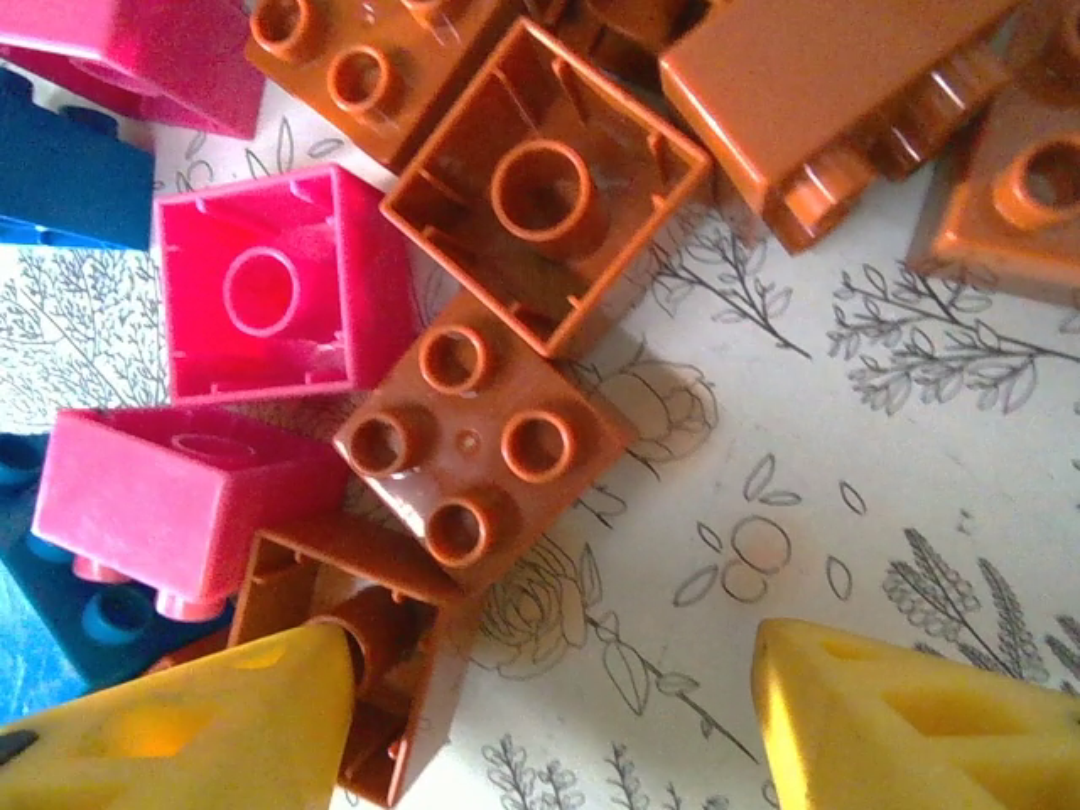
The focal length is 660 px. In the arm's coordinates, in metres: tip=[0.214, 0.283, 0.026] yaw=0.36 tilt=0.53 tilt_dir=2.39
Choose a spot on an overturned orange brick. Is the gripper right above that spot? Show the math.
Overturned orange brick: pixel (382, 574)
Spot straight below the gripper: (574, 625)
Error right in the image ≈ -0.022 m
Error up in the image ≈ 0.012 m
Image right, in the arm's axes = (cos(yaw), sin(yaw)) = (cos(0.36), sin(0.36)) = (0.936, 0.352)
Image up, in the arm's axes = (-sin(yaw), cos(yaw)) = (-0.352, 0.936)
Move = error right * image right + error up * image up = -0.022 * (0.936, 0.352) + 0.012 * (-0.352, 0.936) = (-0.025, 0.003) m
Target = tip + move = (0.214, 0.283) + (-0.025, 0.003) = (0.189, 0.286) m
Length of the move = sqrt((-0.025)^2 + 0.003^2) = 0.025 m
Lined up (within 0.02 m)? 0.025 >= 0.02, so no
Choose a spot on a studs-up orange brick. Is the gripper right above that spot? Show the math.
Studs-up orange brick: pixel (481, 442)
Spot straight below the gripper: (574, 625)
Error right in the image ≈ -0.008 m
Error up in the image ≈ 0.031 m
Image right, in the arm's axes = (cos(yaw), sin(yaw)) = (cos(0.36), sin(0.36)) = (0.936, 0.352)
Image up, in the arm's axes = (-sin(yaw), cos(yaw)) = (-0.352, 0.936)
Move = error right * image right + error up * image up = -0.008 * (0.936, 0.352) + 0.031 * (-0.352, 0.936) = (-0.018, 0.026) m
Target = tip + move = (0.214, 0.283) + (-0.018, 0.026) = (0.196, 0.309) m
Length of the move = sqrt((-0.018)^2 + 0.026^2) = 0.032 m
Lined up (within 0.02 m)? 0.032 >= 0.02, so no
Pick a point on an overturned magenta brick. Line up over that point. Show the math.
Overturned magenta brick: pixel (277, 287)
Spot straight below the gripper: (574, 625)
Error right in the image ≈ -0.043 m
Error up in the image ≈ 0.054 m
Image right, in the arm's axes = (cos(yaw), sin(yaw)) = (cos(0.36), sin(0.36)) = (0.936, 0.352)
Image up, in the arm's axes = (-sin(yaw), cos(yaw)) = (-0.352, 0.936)
Move = error right * image right + error up * image up = -0.043 * (0.936, 0.352) + 0.054 * (-0.352, 0.936) = (-0.059, 0.035) m
Target = tip + move = (0.214, 0.283) + (-0.059, 0.035) = (0.155, 0.318) m
Length of the move = sqrt((-0.059)^2 + 0.035^2) = 0.069 m
Lined up before the move (within 0.02 m)? 0.069 >= 0.02, so no
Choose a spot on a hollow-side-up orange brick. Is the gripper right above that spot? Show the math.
Hollow-side-up orange brick: pixel (544, 186)
Spot straight below the gripper: (574, 625)
Error right in the image ≈ 0.001 m
Error up in the image ≈ 0.066 m
Image right, in the arm's axes = (cos(yaw), sin(yaw)) = (cos(0.36), sin(0.36)) = (0.936, 0.352)
Image up, in the arm's axes = (-sin(yaw), cos(yaw)) = (-0.352, 0.936)
Move = error right * image right + error up * image up = 0.001 * (0.936, 0.352) + 0.066 * (-0.352, 0.936) = (-0.022, 0.062) m
Target = tip + move = (0.214, 0.283) + (-0.022, 0.062) = (0.192, 0.345) m
Length of the move = sqrt((-0.022)^2 + 0.062^2) = 0.066 m
Lined up (within 0.02 m)? 0.066 >= 0.02, so no
